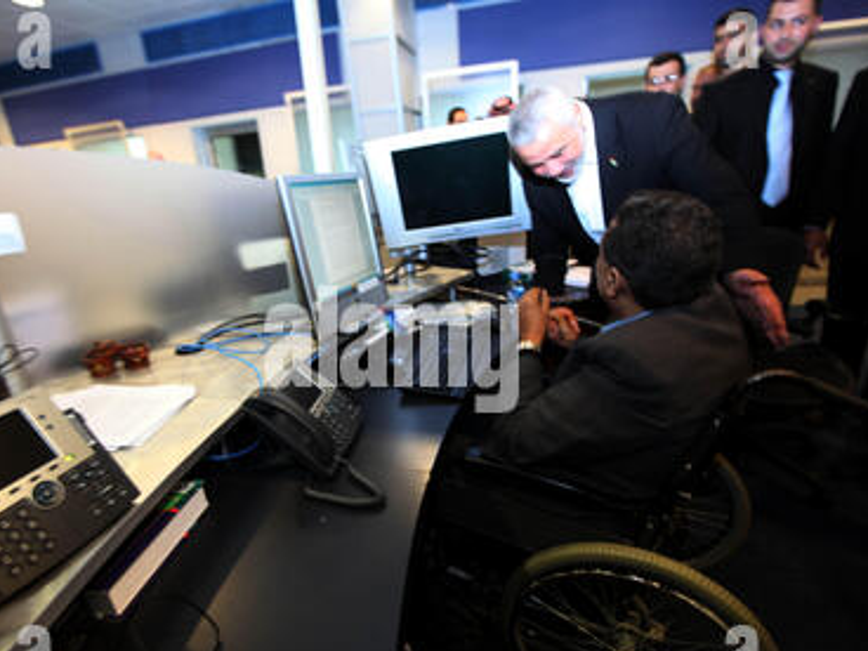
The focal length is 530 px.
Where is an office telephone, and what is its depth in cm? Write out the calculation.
Pixel: (314, 432)
Endpoints: (277, 390), (376, 503)
Size in pixels = √((376 − 277)² + (503 − 390)²) = 150 px
True size ≈ 26.0 cm
Depth = focal length × true size ÷ size in pixels = 530 × 26.0 ÷ 150 = 91.9 cm
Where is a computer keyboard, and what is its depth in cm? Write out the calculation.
Pixel: (449, 354)
Endpoints: (397, 385), (496, 326)
Size in pixels = √((496 − 397)² + (385 − 326)²) = 115 px
True size ≈ 28.0 cm
Depth = focal length × true size ÷ size in pixels = 530 × 28.0 ÷ 115 = 129.0 cm
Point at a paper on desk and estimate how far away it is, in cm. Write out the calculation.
Pixel: (126, 411)
Endpoints: (62, 409), (194, 395)
Size in pixels = √((194 − 62)² + (409 − 395)²) = 133 px
True size ≈ 22.2 cm
Depth = focal length × true size ÷ size in pixels = 530 × 22.2 ÷ 133 = 88.5 cm
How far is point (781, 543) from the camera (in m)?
1.58
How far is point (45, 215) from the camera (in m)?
0.99
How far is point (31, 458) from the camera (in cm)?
63.6
